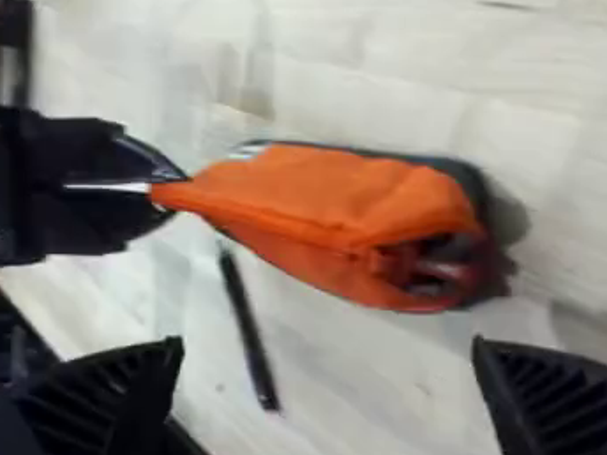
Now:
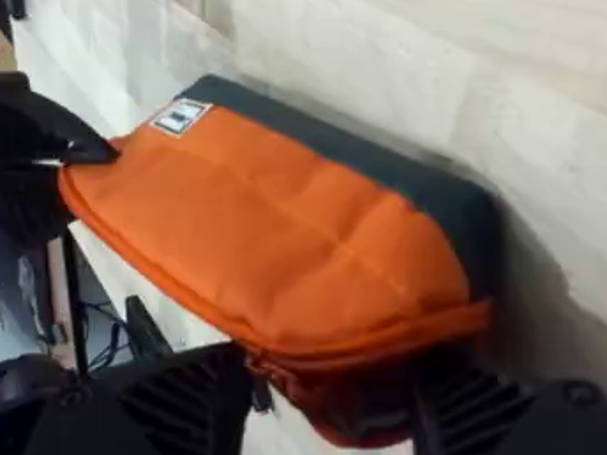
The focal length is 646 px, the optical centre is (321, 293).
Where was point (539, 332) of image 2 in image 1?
[514, 251]
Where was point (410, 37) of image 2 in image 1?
[419, 92]
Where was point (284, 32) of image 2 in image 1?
[319, 106]
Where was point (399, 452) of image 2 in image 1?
[406, 390]
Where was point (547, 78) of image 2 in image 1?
[511, 98]
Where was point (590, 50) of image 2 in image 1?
[534, 79]
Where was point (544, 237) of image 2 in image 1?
[514, 189]
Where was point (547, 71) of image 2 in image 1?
[510, 94]
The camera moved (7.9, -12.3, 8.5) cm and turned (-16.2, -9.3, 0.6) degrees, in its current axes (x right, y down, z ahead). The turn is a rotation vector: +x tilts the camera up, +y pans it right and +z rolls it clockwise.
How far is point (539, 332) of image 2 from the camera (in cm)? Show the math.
In image 1: (514, 251)
Lens distortion: small
With the camera's turn undone = (514, 251) rotated by (16.2, 9.3, -0.6) degrees = (651, 46)
Parallax in y = 46 − 332 = -286 px
Pixels from centre = 46 − 293 = -247 px
Depth = (focal length × move down − pixels from centre × move ahead) / parallax = (646 × (-12.3) − (-247) × 8.5) / (-286) = (-7945.8 − (-2099.5)) / (-286) = -5846.3 / (-286) = 20.4 cm
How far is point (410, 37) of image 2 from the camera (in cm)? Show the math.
In image 1: (419, 92)
Lens distortion: small
With the camera's turn undone = (419, 92) rotated by (16.2, 9.3, -0.6) degrees = (551, -151)
Parallax in y = -151 − 37 = -188 px
Pixels from centre = -151 − 293 = -444 px
Depth = (focal length × move down − pixels from centre × move ahead) / parallax = (646 × (-12.3) − (-444) × 8.5) / (-188) = (-7945.8 − (-3774)) / (-188) = -4171.8 / (-188) = 22.2 cm
